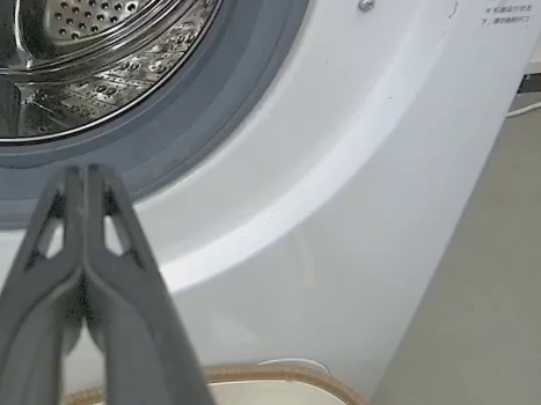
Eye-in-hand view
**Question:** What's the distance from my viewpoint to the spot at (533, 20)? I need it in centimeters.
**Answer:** Roughly 35.1 cm.

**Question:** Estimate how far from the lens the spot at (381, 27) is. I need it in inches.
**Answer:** Roughly 13.5 in from the viewpoint.

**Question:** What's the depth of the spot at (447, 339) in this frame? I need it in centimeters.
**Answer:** Approximately 75.1 cm.

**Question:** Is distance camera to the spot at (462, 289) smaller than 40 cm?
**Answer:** no

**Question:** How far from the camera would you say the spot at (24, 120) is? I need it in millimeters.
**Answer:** 445 mm.

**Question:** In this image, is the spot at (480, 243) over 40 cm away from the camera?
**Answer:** yes

